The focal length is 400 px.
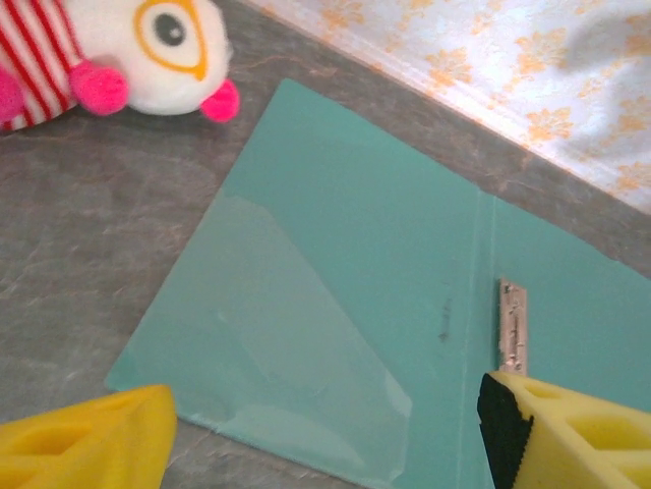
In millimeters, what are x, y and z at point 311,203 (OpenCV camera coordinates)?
(-7, -36, 339)

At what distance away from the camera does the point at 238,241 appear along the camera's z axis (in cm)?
29.7

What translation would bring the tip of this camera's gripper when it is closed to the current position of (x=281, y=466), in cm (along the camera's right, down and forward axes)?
(-2.5, 9.6, 14.3)

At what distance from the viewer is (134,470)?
2.98 inches

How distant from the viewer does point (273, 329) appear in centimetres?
27.5

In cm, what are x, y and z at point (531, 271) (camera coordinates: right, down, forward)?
(21.2, 2.6, 39.9)

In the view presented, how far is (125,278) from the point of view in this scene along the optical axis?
0.256 metres

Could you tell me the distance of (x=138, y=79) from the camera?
27.3 centimetres

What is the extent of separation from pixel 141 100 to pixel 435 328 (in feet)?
0.927

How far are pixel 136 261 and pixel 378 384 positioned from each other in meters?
0.186

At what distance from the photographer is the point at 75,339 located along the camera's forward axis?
0.230 meters

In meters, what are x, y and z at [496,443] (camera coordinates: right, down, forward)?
(0.038, 0.042, 0.084)

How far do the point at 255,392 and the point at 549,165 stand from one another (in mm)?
466

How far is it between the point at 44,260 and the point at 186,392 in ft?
0.393

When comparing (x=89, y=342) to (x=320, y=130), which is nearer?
(x=89, y=342)

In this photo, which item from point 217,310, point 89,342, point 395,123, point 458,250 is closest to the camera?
point 89,342

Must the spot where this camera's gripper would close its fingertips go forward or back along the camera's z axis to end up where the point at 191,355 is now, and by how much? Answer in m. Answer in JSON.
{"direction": "forward", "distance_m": 0.155}

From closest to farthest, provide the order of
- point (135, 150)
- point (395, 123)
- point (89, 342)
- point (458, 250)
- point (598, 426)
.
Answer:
point (598, 426)
point (89, 342)
point (135, 150)
point (458, 250)
point (395, 123)

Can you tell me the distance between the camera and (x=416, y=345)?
1.014 ft

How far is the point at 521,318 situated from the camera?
358mm

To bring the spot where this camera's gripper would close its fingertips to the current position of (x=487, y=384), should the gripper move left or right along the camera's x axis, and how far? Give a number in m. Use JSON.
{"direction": "right", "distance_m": 0.036}

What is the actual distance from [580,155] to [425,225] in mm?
279

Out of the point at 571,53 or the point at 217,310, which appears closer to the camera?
the point at 217,310

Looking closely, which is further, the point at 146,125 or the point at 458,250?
the point at 458,250

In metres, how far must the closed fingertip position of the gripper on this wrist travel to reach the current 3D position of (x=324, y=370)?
0.187

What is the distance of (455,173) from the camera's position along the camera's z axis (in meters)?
0.429

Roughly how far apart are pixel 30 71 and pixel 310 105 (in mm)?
230
